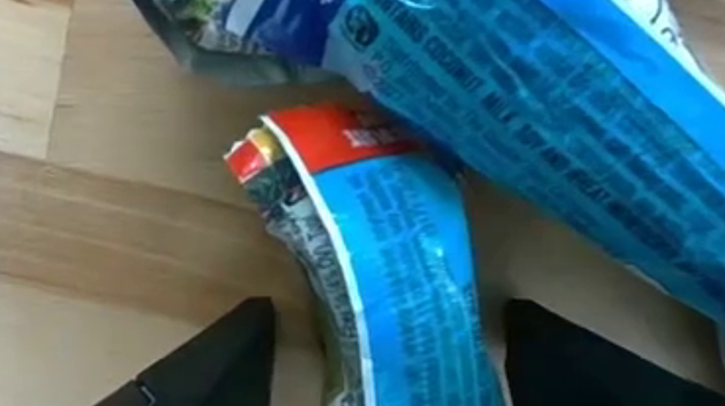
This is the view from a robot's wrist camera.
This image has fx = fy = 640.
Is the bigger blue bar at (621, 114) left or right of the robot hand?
Right.
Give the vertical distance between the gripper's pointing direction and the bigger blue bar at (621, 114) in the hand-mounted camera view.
Up: 4.2cm.
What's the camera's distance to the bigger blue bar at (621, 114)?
6.9cm.
